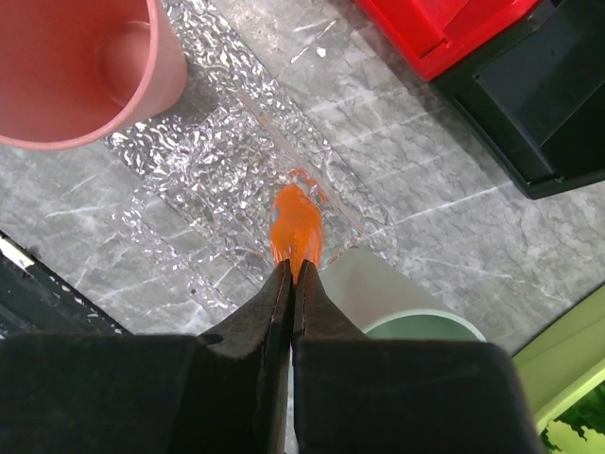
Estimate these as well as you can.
From the camera's viewpoint, the closer of pixel column 355, row 103 and pixel column 543, row 305 is pixel column 355, row 103.
Out of pixel column 583, row 239 and pixel column 583, row 42, the one further from the camera is pixel column 583, row 239.
The camera is separated from pixel column 250, row 287 by 299 millimeters.
The distance between the lens and pixel column 398, row 235 is 302 millimeters.
The distance from the camera to pixel column 316, row 181 is 281 millimeters.
Measured in 3D, the distance from pixel column 543, row 305 to pixel column 398, row 235 is 161 millimeters.
